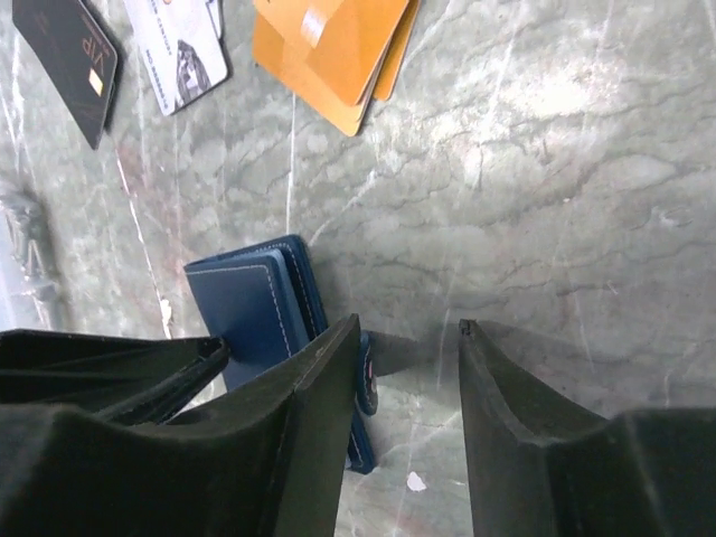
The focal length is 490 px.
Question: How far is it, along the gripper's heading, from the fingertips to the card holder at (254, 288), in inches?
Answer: around 1.3 in

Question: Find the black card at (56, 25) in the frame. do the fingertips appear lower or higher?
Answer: lower

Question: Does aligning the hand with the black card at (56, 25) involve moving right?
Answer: no

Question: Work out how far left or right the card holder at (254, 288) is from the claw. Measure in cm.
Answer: 6.1 cm to the left

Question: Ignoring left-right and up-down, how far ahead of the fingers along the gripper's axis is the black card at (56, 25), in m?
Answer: around 0.166 m

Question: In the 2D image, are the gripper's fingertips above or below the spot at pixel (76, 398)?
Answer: above

